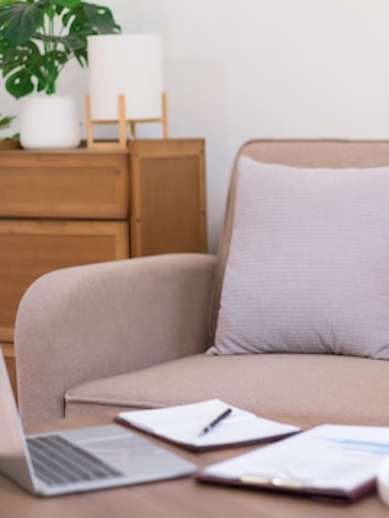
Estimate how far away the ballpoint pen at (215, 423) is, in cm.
172.3
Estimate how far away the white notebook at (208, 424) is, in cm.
170.9
